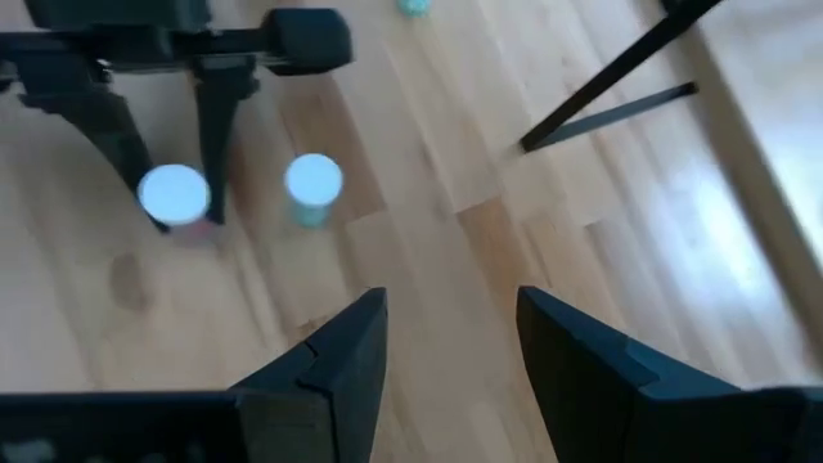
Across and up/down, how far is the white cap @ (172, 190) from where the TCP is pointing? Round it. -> left: 12 centimeters / up: 1 centimeter
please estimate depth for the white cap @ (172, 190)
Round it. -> around 18 centimeters
